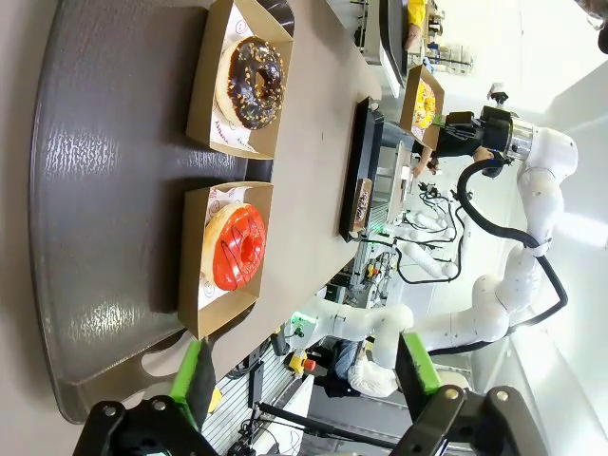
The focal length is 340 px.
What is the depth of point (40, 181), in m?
0.162
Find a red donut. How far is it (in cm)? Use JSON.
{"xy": [235, 233], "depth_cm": 32.7}
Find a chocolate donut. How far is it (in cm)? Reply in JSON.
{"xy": [250, 87], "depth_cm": 29.2}
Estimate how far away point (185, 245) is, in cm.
29.3
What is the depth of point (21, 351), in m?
0.160
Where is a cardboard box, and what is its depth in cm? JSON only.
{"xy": [231, 304], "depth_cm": 37.8}
